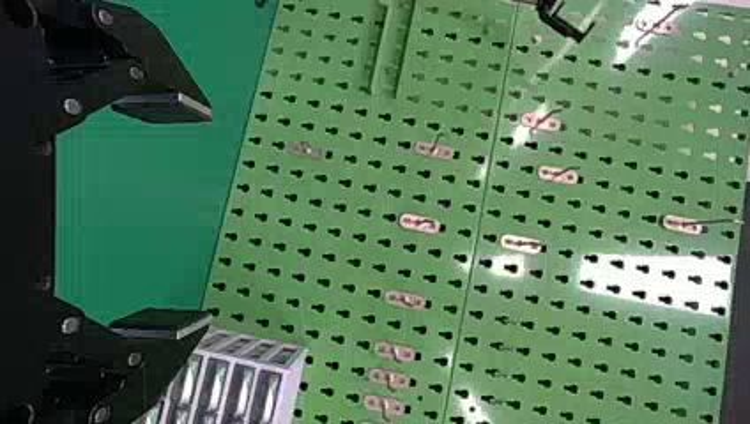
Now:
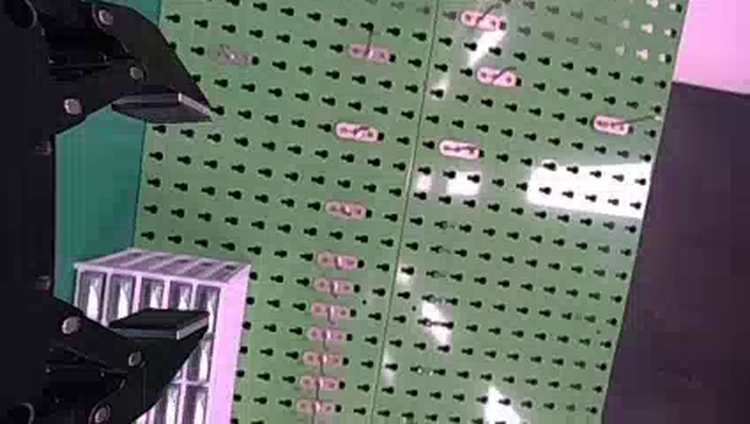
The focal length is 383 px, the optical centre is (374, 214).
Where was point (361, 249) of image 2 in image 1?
[419, 341]
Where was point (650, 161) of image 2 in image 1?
[729, 263]
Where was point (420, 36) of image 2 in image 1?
[482, 135]
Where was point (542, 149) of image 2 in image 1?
[607, 246]
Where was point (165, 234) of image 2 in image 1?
[229, 311]
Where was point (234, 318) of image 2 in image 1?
[288, 406]
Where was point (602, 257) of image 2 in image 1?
[684, 366]
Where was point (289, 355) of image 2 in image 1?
out of view
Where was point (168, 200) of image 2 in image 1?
[236, 279]
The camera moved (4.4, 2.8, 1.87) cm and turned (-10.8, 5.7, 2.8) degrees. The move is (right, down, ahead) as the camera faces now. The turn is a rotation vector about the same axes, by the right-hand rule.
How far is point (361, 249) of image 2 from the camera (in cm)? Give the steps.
Same point in image 1: (419, 341)
Lens distortion: small
With the camera's turn undone = (419, 341) rotated by (10.8, -5.7, -2.8) degrees = (384, 263)
Disparity in x = 384 - 361 = 23 px
Pixels from centre = 384 - 374 = 10 px
Depth = (focal length * move right - pixels from centre * move ahead) / disparity = (383 * 4.4 - 10 * 1.87) / 23 = (1685.2 - 18.7) / 23 = 1666.5 / 23 = 72.5 cm
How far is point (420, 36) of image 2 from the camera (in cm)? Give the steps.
Same point in image 1: (482, 135)
Lens distortion: small
With the camera's turn undone = (482, 135) rotated by (10.8, -5.7, -2.8) degrees = (441, 54)
Disparity in x = 441 - 420 = 21 px
Pixels from centre = 441 - 374 = 67 px
Depth = (focal length * move right - pixels from centre * move ahead) / disparity = (383 * 4.4 - 67 * 1.87) / 21 = (1685.2 - 125.29) / 21 = 1559.91 / 21 = 74.3 cm
